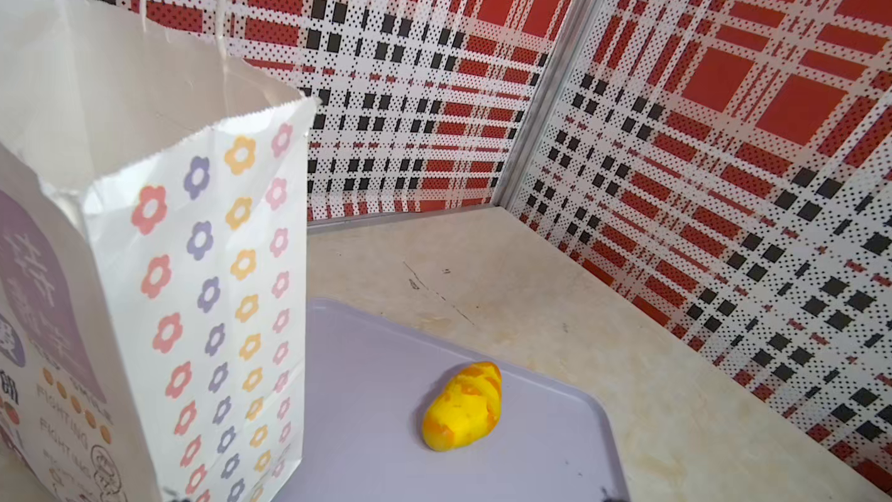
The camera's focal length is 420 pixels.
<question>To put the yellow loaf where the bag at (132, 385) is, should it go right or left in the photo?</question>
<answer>left</answer>
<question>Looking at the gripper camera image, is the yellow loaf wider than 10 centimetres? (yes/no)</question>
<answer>No.</answer>
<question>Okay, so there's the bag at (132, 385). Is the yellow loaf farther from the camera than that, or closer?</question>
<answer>farther</answer>
